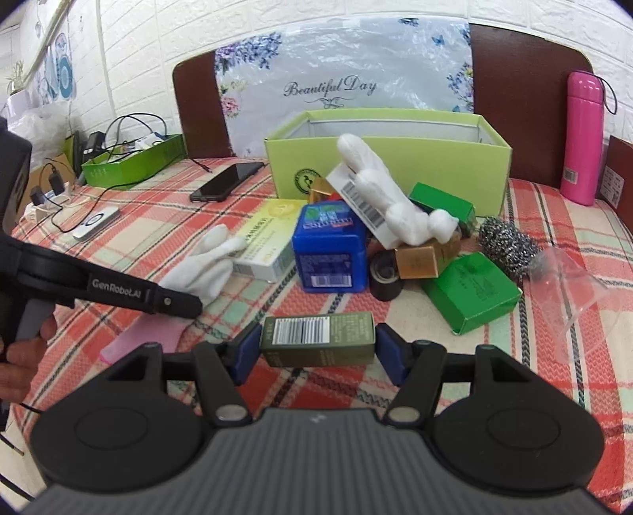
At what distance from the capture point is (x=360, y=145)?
6.84 inches

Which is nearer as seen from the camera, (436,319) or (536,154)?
(436,319)

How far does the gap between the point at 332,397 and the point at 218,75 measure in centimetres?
60.9

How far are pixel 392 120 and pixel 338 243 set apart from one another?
0.290 metres

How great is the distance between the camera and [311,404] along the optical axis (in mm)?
162

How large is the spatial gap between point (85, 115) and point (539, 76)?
4.716 feet

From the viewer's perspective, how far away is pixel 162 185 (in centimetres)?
51.9

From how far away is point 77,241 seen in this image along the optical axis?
15.14 inches

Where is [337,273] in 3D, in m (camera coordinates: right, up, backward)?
(0.015, -0.013, -0.224)

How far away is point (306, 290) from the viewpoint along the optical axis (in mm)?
240

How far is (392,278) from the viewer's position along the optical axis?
21.8 centimetres

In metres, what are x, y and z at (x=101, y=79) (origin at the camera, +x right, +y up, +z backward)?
(-0.751, 0.616, -0.677)

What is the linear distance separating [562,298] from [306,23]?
550 millimetres

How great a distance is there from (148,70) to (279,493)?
904mm

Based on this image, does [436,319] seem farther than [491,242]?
No

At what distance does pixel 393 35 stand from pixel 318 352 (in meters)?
0.454

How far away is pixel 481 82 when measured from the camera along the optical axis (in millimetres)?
332

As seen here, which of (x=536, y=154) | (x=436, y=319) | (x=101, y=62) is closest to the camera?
(x=436, y=319)

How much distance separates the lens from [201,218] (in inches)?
15.02

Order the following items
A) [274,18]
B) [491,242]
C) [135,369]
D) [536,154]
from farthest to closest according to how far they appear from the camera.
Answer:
[274,18] > [536,154] > [491,242] > [135,369]

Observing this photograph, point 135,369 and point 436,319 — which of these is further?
point 436,319

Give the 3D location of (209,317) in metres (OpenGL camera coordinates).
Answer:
(-0.090, -0.051, -0.231)

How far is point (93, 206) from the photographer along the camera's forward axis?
49.2 centimetres
